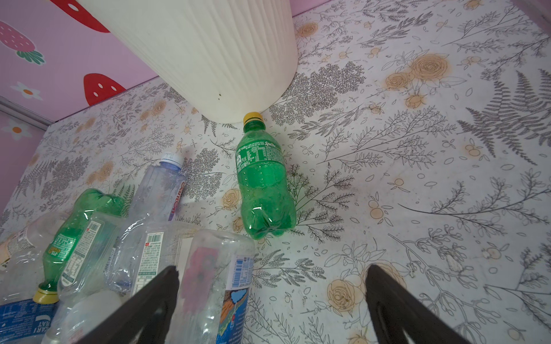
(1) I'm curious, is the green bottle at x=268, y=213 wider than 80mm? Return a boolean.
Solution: false
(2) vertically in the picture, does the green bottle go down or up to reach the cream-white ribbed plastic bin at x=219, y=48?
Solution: up
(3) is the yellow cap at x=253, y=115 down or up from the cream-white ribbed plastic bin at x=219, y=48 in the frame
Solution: down
